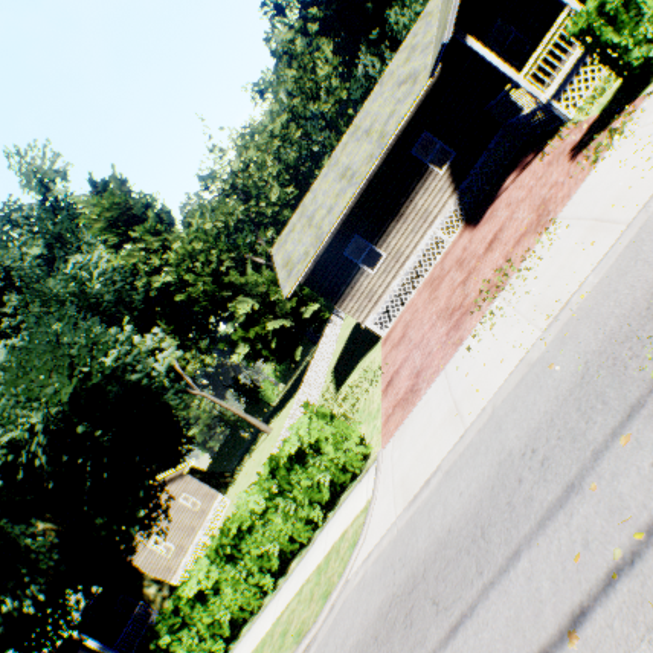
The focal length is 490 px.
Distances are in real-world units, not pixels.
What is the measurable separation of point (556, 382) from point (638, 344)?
137 centimetres

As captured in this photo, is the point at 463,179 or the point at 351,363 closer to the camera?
the point at 463,179

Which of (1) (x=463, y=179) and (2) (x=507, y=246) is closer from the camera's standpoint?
(2) (x=507, y=246)

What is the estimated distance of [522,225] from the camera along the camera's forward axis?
12225mm

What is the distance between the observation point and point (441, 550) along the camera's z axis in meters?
6.81

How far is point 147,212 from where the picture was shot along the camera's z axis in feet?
146

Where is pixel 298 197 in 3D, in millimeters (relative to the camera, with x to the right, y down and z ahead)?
(-3148, -15958, 60371)

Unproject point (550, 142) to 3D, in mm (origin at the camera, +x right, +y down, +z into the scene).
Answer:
(7118, -5842, 14525)

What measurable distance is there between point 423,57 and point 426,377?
14.1 metres

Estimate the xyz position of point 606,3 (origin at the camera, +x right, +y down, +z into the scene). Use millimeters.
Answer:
(5749, -6627, 9142)

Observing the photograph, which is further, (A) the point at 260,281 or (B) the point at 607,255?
(A) the point at 260,281

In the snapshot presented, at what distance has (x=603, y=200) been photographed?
827cm

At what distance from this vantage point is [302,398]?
91.5 feet

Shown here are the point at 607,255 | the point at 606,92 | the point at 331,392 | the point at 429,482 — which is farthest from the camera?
the point at 331,392

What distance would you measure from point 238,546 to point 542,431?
9.71 meters

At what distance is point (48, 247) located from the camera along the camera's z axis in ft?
170

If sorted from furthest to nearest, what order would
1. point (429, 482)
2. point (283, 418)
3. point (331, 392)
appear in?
point (283, 418) > point (331, 392) > point (429, 482)

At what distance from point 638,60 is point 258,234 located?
128ft

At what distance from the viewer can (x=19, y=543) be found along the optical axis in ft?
36.9

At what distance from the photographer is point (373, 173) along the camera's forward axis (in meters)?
19.7

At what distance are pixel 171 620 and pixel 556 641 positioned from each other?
41.6 feet

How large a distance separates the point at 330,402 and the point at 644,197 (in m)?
19.1

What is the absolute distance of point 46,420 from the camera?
1211cm
